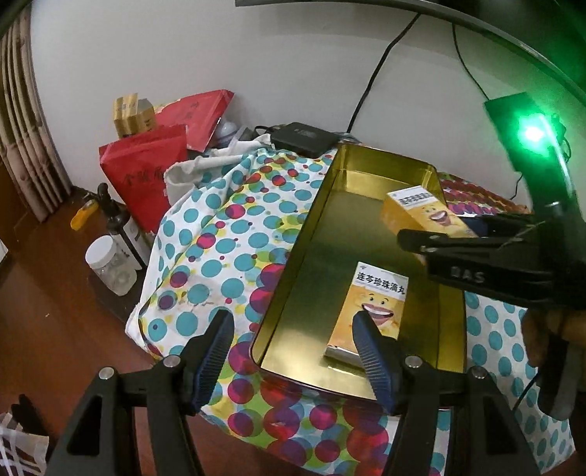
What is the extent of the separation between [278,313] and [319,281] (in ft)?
0.193

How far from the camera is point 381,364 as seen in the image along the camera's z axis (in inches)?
2.85

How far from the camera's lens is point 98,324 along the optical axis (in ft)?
2.498

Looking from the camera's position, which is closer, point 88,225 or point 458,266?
point 458,266

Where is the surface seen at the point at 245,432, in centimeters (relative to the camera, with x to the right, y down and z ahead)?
(-3.7, 15.1, 13.9)

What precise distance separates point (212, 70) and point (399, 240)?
568 mm

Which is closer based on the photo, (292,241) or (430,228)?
(430,228)

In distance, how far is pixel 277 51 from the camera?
383 millimetres

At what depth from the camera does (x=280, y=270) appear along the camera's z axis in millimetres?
250

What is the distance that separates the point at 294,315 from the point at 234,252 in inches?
4.11

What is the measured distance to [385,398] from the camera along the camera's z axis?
0.206 feet

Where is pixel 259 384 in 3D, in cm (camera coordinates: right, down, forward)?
(-2.7, 11.9, 16.8)

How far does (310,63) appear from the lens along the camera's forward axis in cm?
38.4

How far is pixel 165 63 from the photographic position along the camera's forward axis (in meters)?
0.468

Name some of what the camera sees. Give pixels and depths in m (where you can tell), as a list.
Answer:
- clear jar (110, 265)
- dark bottle (118, 222): 0.341 m
- long gold tin tray (359, 222): 0.297 m

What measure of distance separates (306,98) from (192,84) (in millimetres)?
320

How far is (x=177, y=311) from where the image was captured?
0.212 meters

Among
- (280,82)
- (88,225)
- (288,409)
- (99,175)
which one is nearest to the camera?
(288,409)
